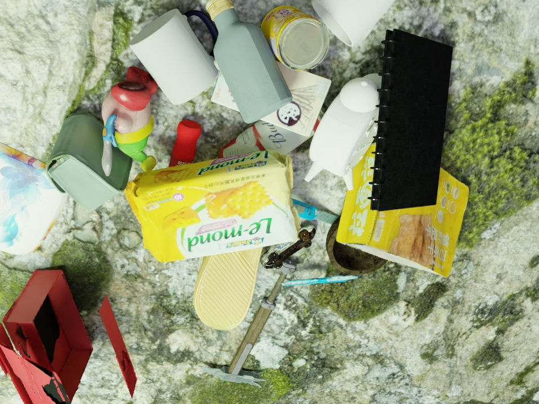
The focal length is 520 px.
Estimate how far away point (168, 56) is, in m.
0.65
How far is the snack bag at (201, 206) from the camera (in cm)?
75.0
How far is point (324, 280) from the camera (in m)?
0.92
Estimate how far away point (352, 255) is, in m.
0.85
